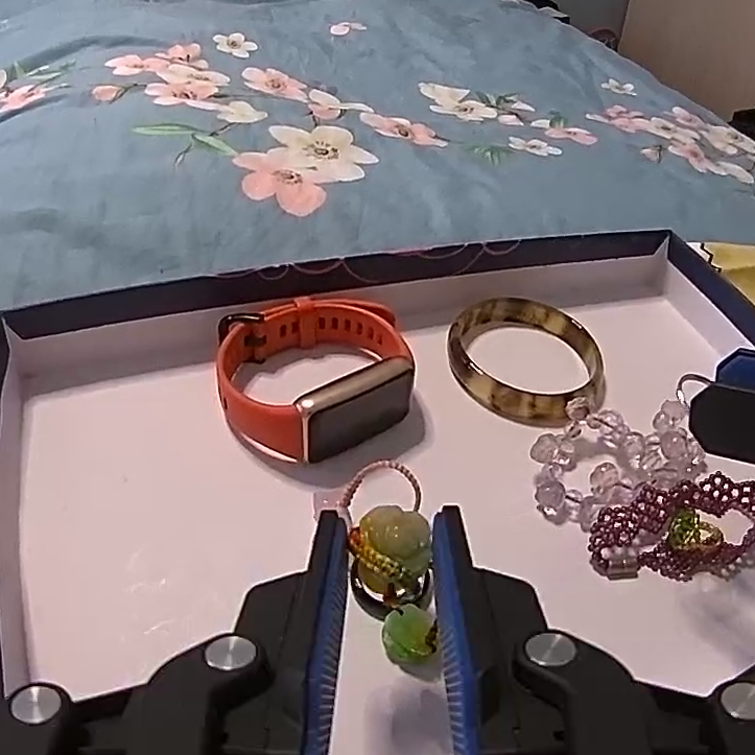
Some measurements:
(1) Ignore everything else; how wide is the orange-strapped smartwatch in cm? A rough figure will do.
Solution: 6
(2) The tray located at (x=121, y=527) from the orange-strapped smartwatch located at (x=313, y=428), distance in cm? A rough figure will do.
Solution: 7
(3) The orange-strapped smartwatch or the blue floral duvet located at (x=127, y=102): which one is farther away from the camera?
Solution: blue floral duvet
